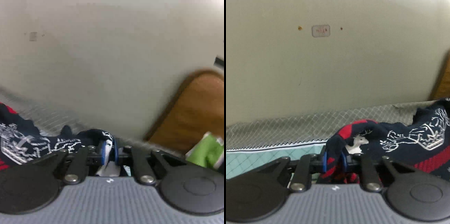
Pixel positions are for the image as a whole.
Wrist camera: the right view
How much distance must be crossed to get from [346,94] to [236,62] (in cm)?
26.3

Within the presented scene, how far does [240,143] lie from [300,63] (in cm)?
23.3

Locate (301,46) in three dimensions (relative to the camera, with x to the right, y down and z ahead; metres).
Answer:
(-0.068, -0.126, 0.218)

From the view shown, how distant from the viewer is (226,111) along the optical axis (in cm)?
25.1

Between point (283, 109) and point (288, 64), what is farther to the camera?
point (283, 109)

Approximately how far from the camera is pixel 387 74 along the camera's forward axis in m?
0.282

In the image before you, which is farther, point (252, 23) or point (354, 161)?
point (252, 23)

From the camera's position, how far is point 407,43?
0.789 ft

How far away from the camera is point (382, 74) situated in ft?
0.922

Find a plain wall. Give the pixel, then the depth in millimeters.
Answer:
(315, 68), 250 millimeters

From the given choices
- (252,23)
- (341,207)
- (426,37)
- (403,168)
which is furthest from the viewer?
(426,37)

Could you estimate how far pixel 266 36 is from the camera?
0.622 feet

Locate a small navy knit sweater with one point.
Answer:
(418, 138)

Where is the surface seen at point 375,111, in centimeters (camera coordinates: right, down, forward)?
(9.0, -0.1, 30.1)

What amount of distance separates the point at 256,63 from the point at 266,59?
0.023 metres

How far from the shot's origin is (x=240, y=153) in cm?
21.6

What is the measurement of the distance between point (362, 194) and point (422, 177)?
0.041m

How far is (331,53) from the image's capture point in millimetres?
238

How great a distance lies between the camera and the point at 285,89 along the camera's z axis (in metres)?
0.261
